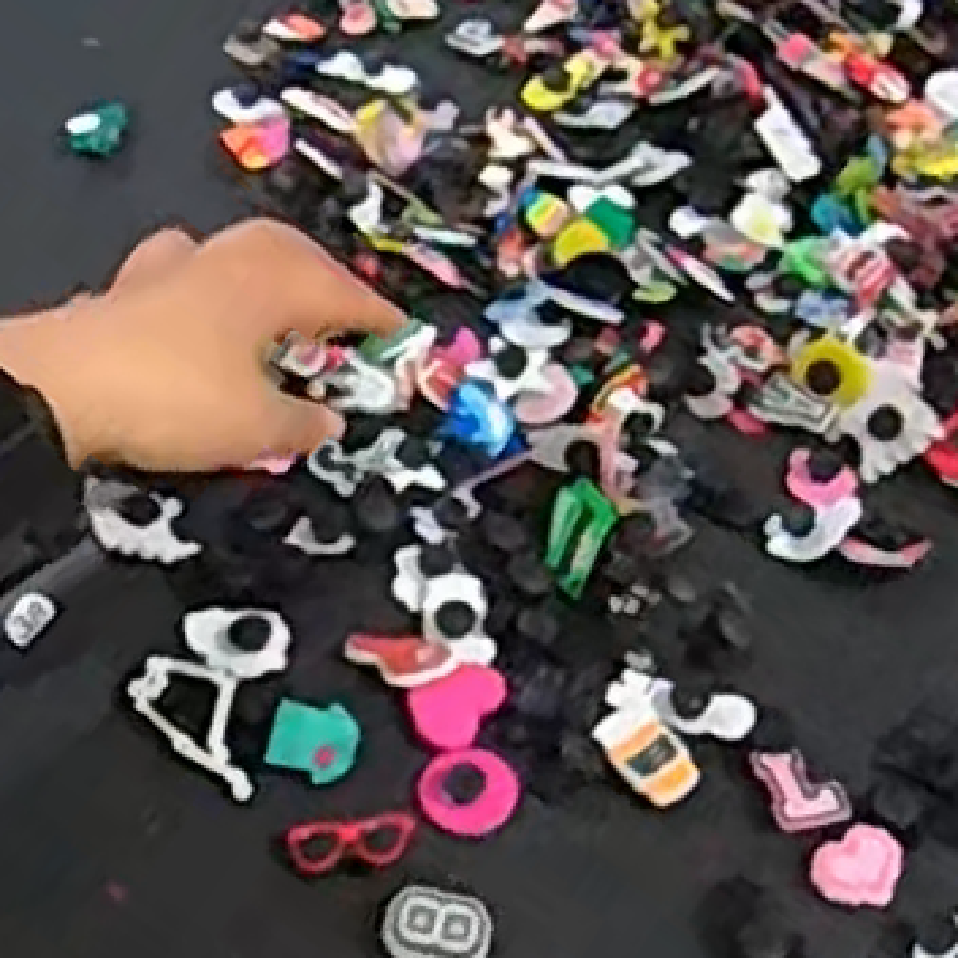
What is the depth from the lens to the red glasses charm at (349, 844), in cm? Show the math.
Edges: (283, 852), (414, 836)
Real size parallel to the image plane ≈ 3.4 cm
Size in pixels = √((414 − 283)² + (852 − 836)²) = 132 px
Focal length ≈ 1660 px
Depth = focal length × real size ÷ size in pixels = 1660 × 3.4 ÷ 132 = 42.8 cm
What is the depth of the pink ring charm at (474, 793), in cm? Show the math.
Edges: (415, 793), (521, 793)
Real size parallel to the image plane ≈ 2.8 cm
Size in pixels = 521 − 415 = 106 px
Depth = focal length × real size ÷ size in pixels = 1660 × 2.8 ÷ 106 = 43.8 cm
